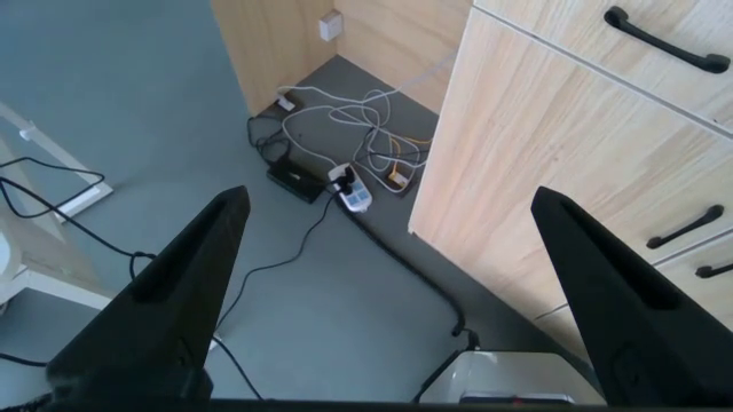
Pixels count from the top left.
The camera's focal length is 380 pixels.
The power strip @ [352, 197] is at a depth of 116.1 cm.
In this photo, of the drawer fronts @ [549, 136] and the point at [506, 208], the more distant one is the point at [506, 208].
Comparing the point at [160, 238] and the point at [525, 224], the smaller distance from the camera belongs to the point at [525, 224].
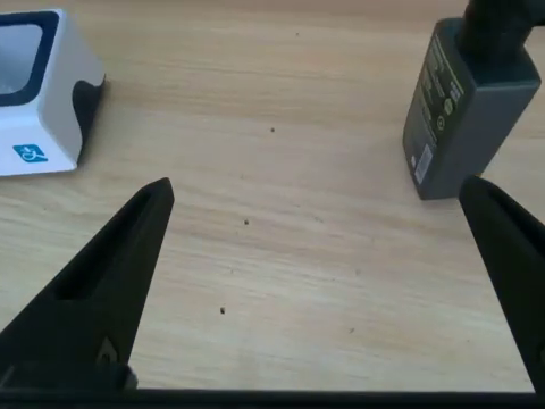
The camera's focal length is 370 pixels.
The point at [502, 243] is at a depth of 9.3 cm.
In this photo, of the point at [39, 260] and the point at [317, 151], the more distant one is the point at [317, 151].
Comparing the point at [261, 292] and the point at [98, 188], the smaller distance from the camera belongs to the point at [261, 292].
